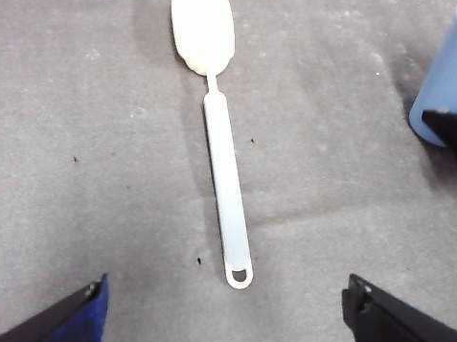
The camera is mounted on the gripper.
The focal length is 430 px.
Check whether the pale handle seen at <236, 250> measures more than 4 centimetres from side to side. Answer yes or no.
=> No
